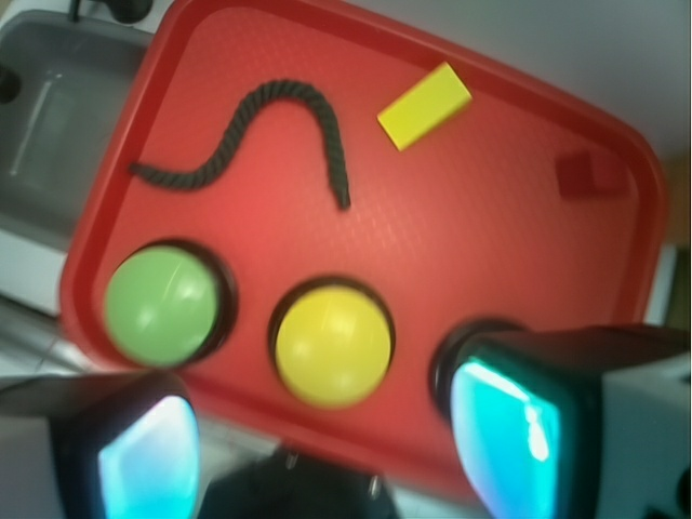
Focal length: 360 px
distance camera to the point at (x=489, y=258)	0.254 m
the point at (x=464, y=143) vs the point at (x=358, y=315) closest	the point at (x=358, y=315)
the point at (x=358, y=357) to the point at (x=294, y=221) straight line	0.100 m
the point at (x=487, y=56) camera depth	0.243 m
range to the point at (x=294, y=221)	0.245 m
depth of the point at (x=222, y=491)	0.228 m
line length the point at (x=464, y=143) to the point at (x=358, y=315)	0.149 m
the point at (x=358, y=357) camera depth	0.213 m
